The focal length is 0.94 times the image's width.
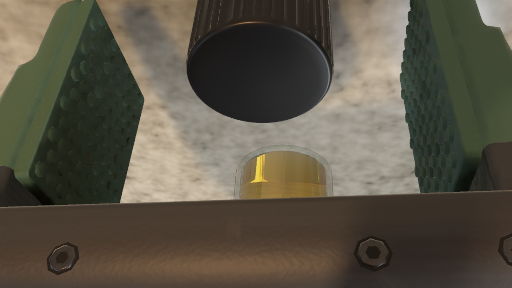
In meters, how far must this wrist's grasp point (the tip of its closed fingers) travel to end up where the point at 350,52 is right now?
0.040

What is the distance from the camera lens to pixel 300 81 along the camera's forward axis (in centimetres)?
11.7

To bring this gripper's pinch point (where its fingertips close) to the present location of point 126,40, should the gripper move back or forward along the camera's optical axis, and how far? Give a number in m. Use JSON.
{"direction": "forward", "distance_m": 0.028}

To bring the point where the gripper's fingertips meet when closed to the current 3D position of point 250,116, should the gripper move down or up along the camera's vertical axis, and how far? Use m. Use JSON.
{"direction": "down", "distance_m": 0.020}

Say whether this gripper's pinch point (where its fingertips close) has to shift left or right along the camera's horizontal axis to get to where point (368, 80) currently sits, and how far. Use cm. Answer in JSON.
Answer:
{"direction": "right", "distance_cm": 3.8}

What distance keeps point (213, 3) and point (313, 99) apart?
34mm

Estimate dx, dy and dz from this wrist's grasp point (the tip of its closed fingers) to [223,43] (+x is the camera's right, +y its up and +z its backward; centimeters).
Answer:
(-0.8, -0.4, 2.0)

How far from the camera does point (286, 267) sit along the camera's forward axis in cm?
6.3

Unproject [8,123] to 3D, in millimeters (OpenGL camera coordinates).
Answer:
(-49, 4, -96)

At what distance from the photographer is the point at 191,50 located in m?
0.112

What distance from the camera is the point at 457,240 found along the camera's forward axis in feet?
0.203

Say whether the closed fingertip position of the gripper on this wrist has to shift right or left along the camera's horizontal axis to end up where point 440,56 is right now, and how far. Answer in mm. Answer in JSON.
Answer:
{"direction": "right", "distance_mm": 34}

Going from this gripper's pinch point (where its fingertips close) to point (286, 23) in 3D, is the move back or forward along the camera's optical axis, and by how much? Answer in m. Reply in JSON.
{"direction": "back", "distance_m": 0.024}

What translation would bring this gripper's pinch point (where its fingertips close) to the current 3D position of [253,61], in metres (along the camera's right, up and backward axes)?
(-0.001, -0.008, 0.016)

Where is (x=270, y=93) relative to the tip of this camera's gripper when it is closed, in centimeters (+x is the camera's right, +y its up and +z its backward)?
(0.3, -1.4, 0.7)

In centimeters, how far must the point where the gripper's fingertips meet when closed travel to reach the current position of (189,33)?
3.3

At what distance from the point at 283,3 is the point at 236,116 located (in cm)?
3.5

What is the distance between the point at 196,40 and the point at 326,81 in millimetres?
33

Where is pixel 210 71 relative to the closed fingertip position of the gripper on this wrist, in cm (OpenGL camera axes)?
(-1.2, -1.0, 1.2)

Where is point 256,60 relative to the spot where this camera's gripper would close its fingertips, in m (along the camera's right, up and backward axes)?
(-0.001, -0.008, 0.016)
